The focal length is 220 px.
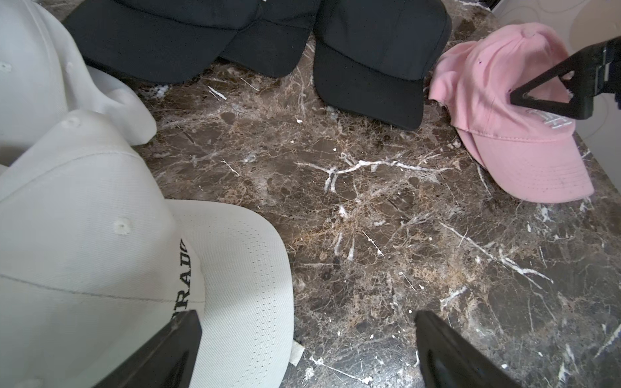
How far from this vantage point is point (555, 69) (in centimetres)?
25.6

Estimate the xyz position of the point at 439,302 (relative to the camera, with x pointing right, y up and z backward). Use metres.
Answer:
(0.143, -0.113, -0.251)

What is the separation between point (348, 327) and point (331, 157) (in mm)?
177

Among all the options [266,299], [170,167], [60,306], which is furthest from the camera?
[170,167]

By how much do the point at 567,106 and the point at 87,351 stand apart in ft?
1.47

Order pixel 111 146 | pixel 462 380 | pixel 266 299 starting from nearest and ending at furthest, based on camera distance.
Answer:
pixel 462 380
pixel 111 146
pixel 266 299

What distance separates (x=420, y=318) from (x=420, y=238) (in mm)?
198

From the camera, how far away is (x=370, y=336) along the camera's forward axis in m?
0.22

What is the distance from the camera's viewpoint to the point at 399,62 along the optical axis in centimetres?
32.8

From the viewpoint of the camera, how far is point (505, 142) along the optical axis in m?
0.30

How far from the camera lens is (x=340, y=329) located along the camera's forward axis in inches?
8.47

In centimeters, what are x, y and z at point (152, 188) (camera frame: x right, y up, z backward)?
(-9.9, 0.3, -13.6)

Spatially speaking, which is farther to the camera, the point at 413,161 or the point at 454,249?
the point at 413,161

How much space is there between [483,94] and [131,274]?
0.40 meters

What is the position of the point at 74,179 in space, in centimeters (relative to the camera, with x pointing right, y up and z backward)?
(-11.7, 0.7, -10.7)

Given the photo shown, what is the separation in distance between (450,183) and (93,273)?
0.37m

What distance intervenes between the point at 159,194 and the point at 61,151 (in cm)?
4.8

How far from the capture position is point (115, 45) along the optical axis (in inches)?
8.32

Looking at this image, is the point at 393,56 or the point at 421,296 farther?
the point at 393,56

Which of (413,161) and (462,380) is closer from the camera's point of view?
(462,380)

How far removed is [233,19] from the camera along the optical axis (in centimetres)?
25.5

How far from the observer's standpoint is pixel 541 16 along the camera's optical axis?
0.50 m

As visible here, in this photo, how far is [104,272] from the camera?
10.1 centimetres
